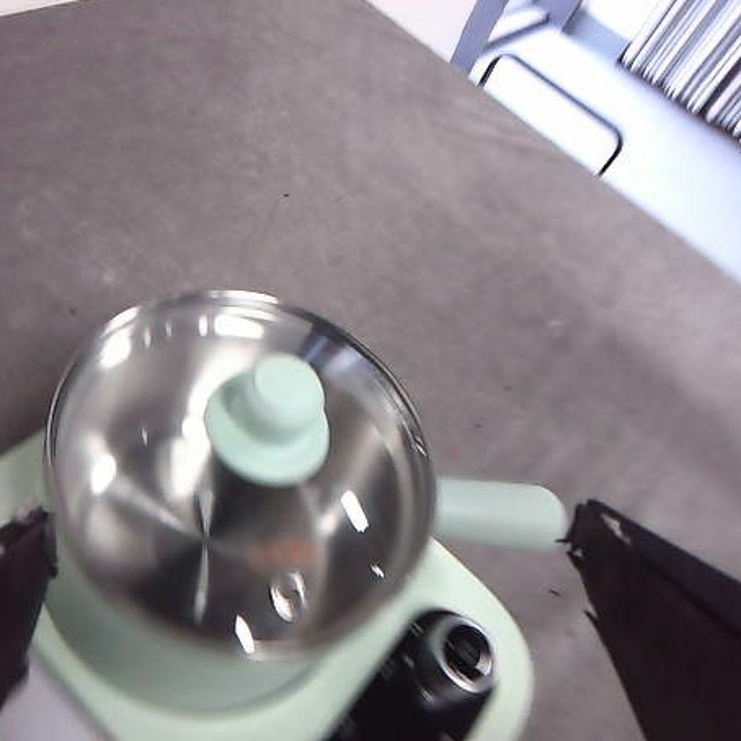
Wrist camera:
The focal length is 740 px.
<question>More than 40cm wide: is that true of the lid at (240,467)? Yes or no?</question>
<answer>No</answer>
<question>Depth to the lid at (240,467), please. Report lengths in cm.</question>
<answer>I'd say 27.0cm.</answer>
